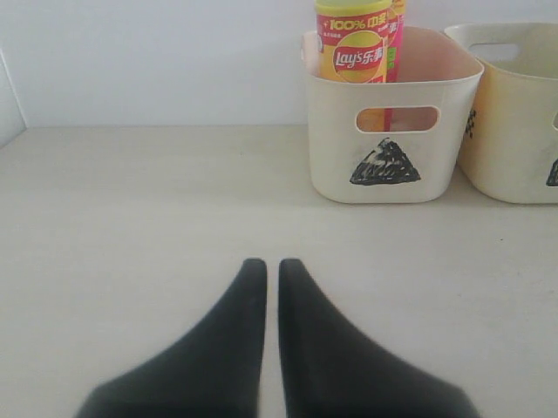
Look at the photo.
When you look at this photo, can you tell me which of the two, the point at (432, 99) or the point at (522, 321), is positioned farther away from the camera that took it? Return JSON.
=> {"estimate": "point at (432, 99)"}
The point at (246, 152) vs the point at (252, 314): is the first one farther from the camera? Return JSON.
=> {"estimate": true}
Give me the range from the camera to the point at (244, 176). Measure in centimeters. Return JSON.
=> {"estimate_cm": 55.4}
